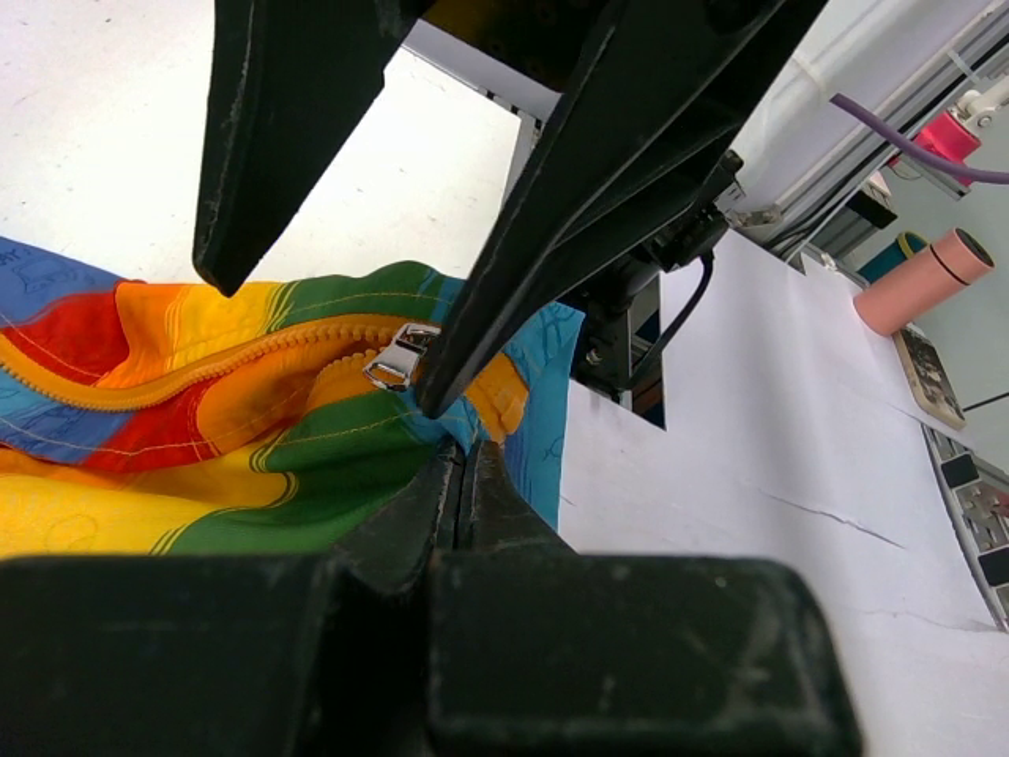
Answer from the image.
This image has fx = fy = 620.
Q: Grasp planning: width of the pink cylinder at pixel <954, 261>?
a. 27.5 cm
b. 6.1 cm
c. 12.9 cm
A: b
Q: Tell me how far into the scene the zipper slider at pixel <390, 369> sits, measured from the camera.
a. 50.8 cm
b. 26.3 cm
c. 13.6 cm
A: c
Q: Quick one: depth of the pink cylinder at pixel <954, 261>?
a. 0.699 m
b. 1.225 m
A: a
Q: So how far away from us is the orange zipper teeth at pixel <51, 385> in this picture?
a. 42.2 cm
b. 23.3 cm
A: b
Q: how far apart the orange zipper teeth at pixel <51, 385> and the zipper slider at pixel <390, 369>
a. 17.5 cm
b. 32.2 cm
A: a
